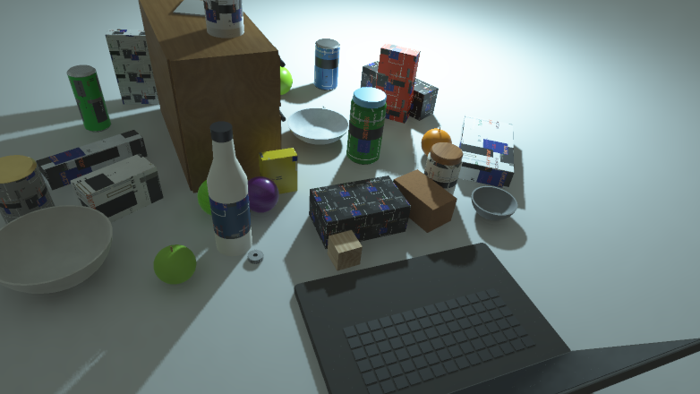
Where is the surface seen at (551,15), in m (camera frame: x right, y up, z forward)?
(0.883, 0.792, 2.021)

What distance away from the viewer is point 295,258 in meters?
0.786

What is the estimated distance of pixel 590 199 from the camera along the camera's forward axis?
0.987 m

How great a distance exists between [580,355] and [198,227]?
2.080 feet

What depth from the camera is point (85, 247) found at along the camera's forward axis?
75.9cm

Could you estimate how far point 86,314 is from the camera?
2.197 ft

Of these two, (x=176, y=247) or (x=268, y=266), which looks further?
(x=268, y=266)

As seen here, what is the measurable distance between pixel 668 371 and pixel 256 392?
59.6 centimetres

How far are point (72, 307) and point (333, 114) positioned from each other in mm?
677

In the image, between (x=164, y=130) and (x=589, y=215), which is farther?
(x=164, y=130)

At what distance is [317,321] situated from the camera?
67.6 centimetres

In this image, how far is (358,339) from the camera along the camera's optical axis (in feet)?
2.149

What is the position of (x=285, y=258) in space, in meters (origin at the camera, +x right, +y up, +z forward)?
(-0.110, -0.104, 0.784)

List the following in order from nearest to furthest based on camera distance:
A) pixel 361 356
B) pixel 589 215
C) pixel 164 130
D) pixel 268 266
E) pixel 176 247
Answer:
1. pixel 361 356
2. pixel 176 247
3. pixel 268 266
4. pixel 589 215
5. pixel 164 130

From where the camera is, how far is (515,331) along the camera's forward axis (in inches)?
27.06

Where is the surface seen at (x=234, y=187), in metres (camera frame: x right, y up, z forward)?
(-0.173, 0.014, 0.695)

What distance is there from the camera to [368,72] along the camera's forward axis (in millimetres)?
1245

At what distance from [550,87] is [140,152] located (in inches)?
46.17

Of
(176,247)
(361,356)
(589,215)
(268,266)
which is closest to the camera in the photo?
(361,356)

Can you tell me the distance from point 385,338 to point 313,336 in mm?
103

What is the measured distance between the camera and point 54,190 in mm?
872

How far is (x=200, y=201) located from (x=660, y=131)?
1216 millimetres
